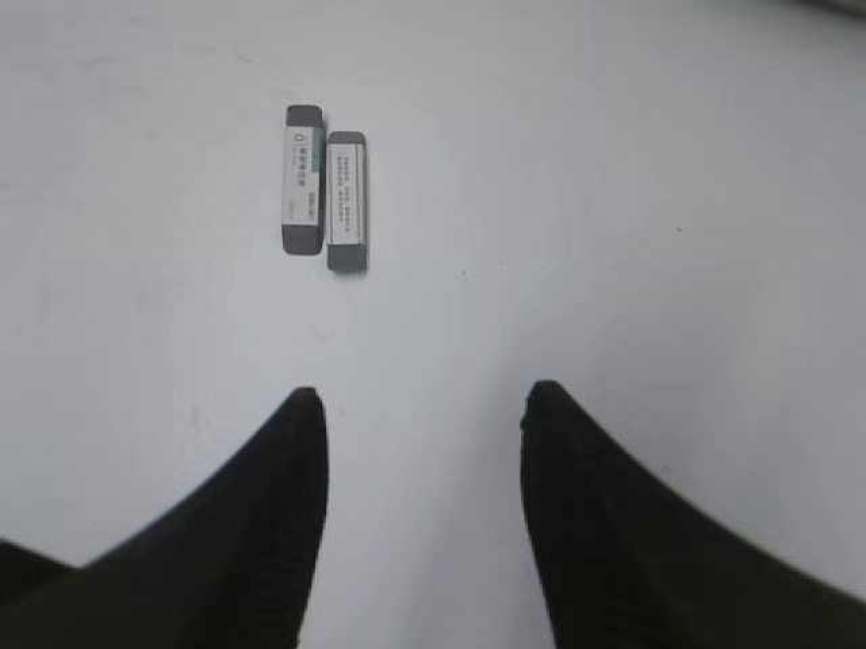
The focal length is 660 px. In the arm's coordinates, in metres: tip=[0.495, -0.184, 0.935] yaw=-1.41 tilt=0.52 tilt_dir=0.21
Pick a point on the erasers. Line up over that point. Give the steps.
Erasers: at (347, 200)
Going straight down, the gripper lands at: (433, 394)
Gap right in the picture ≈ -0.033 m
Gap up in the picture ≈ 0.077 m
Picture right, in the arm's axes = (cos(yaw), sin(yaw)) = (cos(-1.41), sin(-1.41)) = (0.160, -0.987)
Picture up, in the arm's axes = (-sin(yaw), cos(yaw)) = (0.987, 0.160)
Move = gap right * picture right + gap up * picture up = -0.033 * (0.160, -0.987) + 0.077 * (0.987, 0.160) = (0.071, 0.045) m
Goal = tip + move = (0.495, -0.184) + (0.071, 0.045) = (0.566, -0.139) m
Distance to move = sqrt(0.071^2 + 0.045^2) = 0.084 m
Lined up before moving (within 0.02 m)? 0.084 >= 0.02, so no
